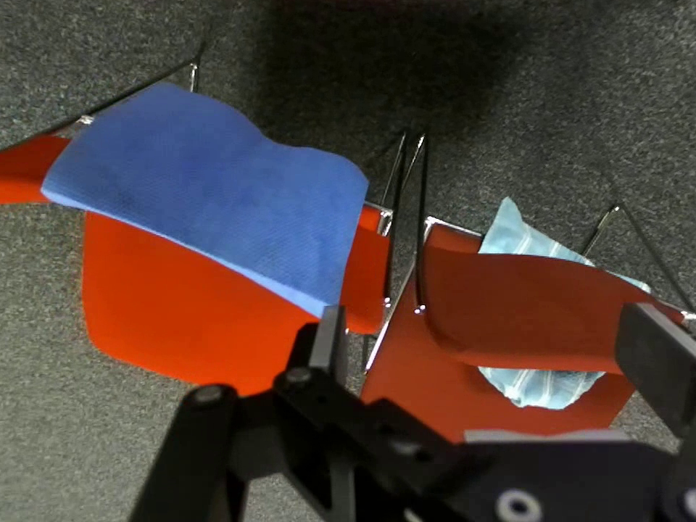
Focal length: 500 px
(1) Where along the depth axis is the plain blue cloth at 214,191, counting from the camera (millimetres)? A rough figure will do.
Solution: 431 mm
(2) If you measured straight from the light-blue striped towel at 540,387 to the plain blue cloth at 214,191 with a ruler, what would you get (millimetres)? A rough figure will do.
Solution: 551 mm
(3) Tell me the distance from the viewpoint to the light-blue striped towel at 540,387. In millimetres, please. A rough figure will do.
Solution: 720 mm
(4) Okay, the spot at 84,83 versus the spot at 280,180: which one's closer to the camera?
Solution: the spot at 280,180
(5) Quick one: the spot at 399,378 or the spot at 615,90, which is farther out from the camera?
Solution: the spot at 615,90
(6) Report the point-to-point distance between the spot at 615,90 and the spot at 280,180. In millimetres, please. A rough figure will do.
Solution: 845 mm
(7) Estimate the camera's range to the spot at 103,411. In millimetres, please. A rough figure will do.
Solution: 1659 mm
